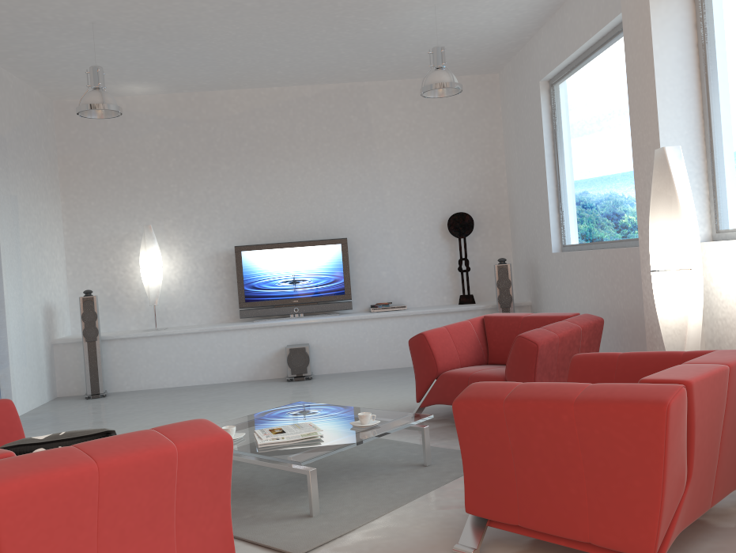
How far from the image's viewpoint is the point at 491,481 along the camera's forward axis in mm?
2890

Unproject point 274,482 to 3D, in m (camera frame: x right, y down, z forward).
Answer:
(-0.54, 1.19, 4.06)

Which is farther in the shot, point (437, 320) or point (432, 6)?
point (437, 320)

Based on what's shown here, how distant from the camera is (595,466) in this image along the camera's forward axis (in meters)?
2.54

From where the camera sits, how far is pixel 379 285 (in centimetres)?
876

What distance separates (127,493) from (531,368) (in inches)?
118

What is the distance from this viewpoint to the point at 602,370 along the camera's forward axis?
3467mm

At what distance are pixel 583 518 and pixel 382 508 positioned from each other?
1192 millimetres

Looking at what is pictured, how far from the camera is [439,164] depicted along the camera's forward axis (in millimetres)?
8797

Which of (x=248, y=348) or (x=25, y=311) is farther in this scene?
(x=248, y=348)

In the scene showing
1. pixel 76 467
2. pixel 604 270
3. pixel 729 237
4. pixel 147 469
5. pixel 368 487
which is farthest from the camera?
pixel 604 270

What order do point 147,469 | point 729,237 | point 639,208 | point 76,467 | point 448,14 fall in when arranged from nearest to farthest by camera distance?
1. point 76,467
2. point 147,469
3. point 729,237
4. point 639,208
5. point 448,14

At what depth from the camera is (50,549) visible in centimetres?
207

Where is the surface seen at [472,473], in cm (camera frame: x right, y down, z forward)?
(44, 83, 296)

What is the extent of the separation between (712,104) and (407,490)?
10.2 ft

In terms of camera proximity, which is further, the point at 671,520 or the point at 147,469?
the point at 671,520

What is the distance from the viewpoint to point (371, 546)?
10.0 feet

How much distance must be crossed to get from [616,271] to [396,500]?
10.4ft

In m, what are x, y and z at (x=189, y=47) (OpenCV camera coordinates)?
(-1.76, -2.26, 6.88)

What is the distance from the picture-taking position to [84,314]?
24.8 ft

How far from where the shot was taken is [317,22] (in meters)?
6.48

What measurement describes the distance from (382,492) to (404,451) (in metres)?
0.78

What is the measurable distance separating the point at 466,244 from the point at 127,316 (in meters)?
4.23
